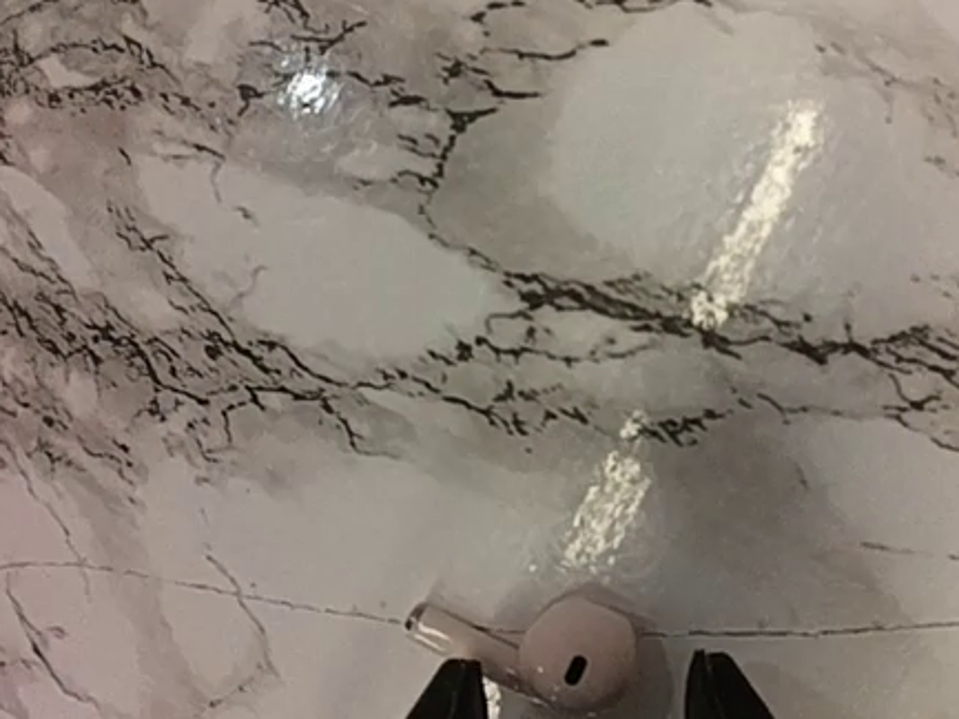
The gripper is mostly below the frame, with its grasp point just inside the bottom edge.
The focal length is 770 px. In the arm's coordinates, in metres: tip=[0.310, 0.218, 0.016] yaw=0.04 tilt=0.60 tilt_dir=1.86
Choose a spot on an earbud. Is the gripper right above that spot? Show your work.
Earbud: pixel (572, 660)
Spot straight below the gripper: (594, 685)
Offset right in the picture ≈ -0.003 m
Offset up in the picture ≈ 0.004 m
Picture right, in the arm's axes = (cos(yaw), sin(yaw)) = (cos(0.04), sin(0.04)) = (0.999, 0.040)
Picture up, in the arm's axes = (-sin(yaw), cos(yaw)) = (-0.040, 0.999)
Move = offset right × picture right + offset up × picture up = -0.003 × (0.999, 0.040) + 0.004 × (-0.040, 0.999) = (-0.003, 0.004) m
New position = tip + move = (0.310, 0.218) + (-0.003, 0.004) = (0.307, 0.222) m
Distance to move = √((-0.003)² + 0.004²) = 0.005 m
Lined up (within 0.02 m)? 0.005 < 0.02, so yes
